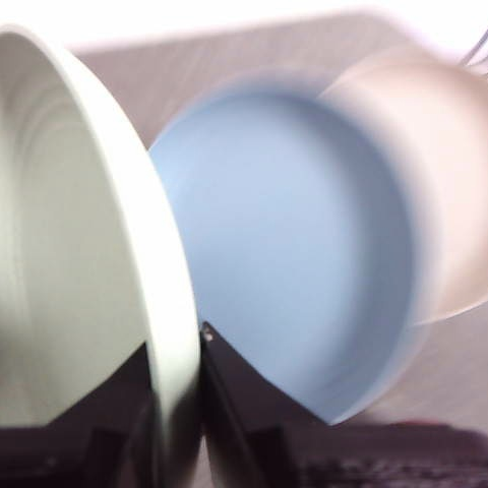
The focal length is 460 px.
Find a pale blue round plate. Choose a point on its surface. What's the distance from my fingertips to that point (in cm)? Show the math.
Where the fingertips would meet: at (185, 337), depth ≈ 13.3 cm
Pale blue round plate: at (290, 203), depth ≈ 26.7 cm
Ahead = object depth - fingertip depth = 26.7 - 13.3 = 13.4 cm
Right of the fingertips ≈ 6.1 cm
Down from the fingertips ≈ -5.1 cm
Total distance = sqrt(ahead^2 + right^2 + down^2) = sqrt(13.4^2 + 6.1^2 + (-5.1)^2) = 15.6 cm
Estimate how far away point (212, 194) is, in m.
0.293
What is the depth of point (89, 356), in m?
0.190
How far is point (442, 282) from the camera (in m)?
0.338
